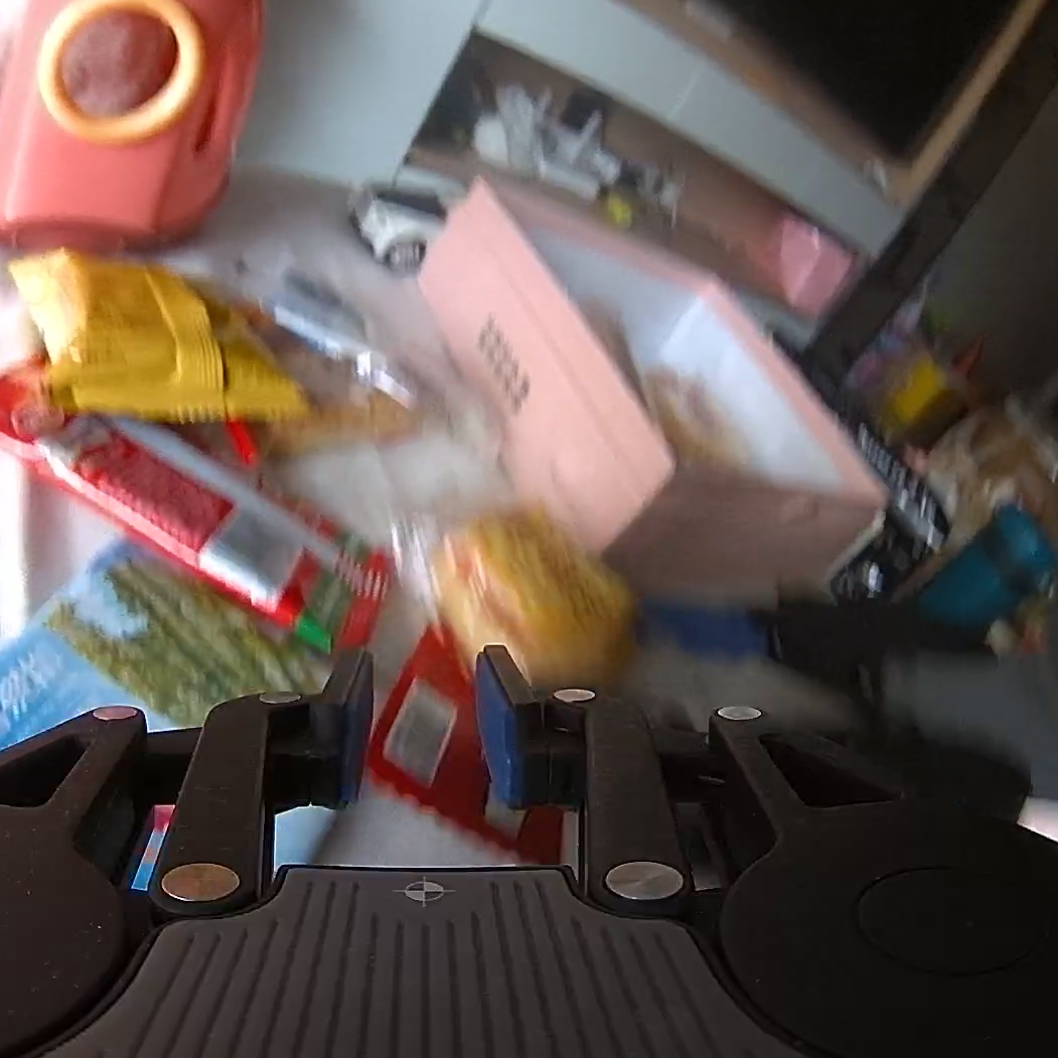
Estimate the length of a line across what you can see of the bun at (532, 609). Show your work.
Physical size ≈ 7.0 cm
Opposite edges: (444, 534), (613, 678)
Size in pixels = √((613 − 444)² + (678 − 534)²) = 222 px
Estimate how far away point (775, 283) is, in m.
2.306
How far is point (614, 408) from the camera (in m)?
0.270
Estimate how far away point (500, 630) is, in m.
0.216
